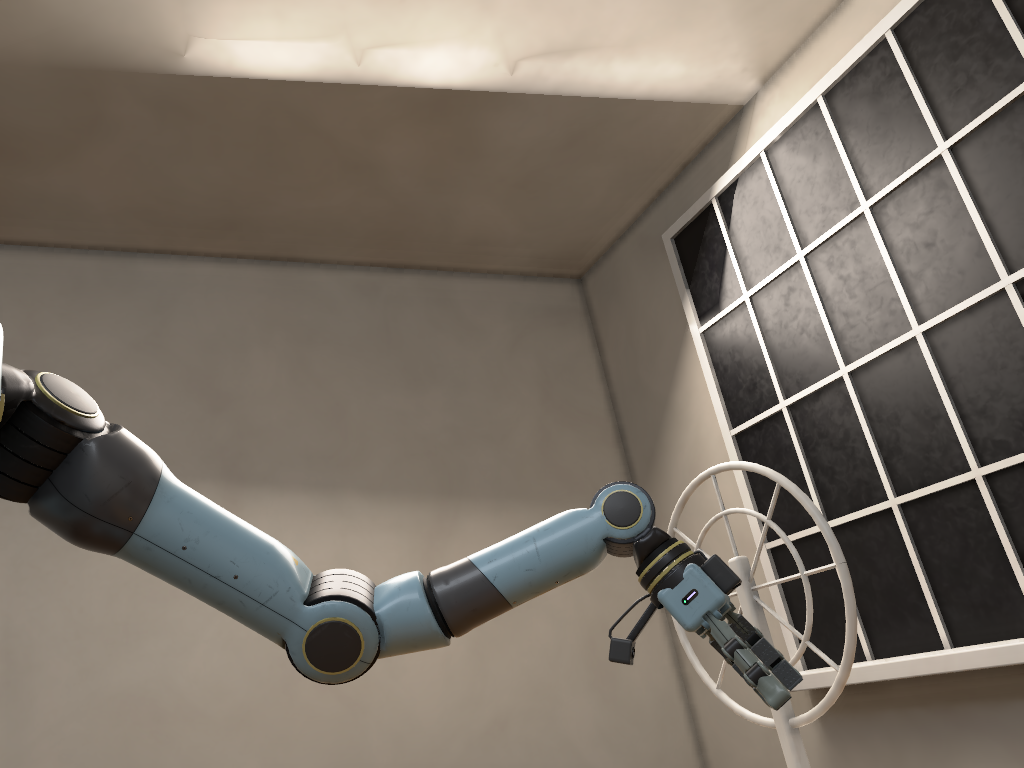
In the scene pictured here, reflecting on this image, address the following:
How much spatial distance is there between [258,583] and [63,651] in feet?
5.153

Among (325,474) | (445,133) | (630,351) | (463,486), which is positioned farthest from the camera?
(630,351)

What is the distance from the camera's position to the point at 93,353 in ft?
7.532

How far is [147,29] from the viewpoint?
5.691 feet

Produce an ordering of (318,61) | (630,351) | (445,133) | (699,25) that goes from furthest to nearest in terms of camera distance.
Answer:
(630,351) > (445,133) > (699,25) > (318,61)

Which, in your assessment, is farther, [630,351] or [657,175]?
[630,351]

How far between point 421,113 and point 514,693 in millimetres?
1717

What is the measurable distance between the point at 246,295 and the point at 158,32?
96.3 cm

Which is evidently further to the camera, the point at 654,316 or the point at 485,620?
the point at 654,316

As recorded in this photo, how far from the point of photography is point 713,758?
253.4 cm

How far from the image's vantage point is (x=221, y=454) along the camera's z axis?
233.1cm

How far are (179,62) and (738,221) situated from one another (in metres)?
1.572

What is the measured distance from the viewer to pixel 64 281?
2.345 metres

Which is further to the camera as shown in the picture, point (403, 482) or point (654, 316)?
point (654, 316)

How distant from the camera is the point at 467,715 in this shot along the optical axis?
232.1 cm

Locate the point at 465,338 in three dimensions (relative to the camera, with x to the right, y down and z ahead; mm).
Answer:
(-169, -165, 2864)

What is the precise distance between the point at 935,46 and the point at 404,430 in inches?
71.08

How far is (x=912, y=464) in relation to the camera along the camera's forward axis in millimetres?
1870

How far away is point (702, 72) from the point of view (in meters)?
2.212

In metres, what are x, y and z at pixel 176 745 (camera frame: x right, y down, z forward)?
(-0.845, 0.911, 1.990)

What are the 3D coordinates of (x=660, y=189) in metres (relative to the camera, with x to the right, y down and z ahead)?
(0.512, -0.670, 2.721)

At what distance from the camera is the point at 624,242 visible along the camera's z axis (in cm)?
294.3

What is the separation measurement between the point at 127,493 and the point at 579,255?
8.097ft
